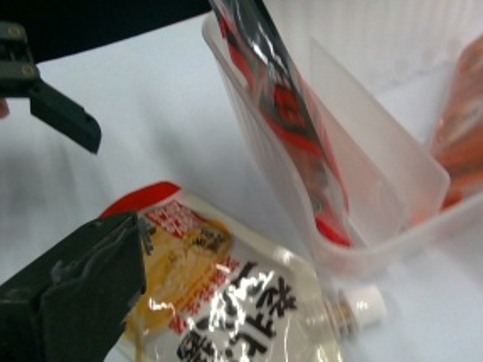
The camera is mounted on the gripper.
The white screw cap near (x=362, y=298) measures 1.5 centimetres across.
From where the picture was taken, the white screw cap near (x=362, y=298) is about 17.4 centimetres away.
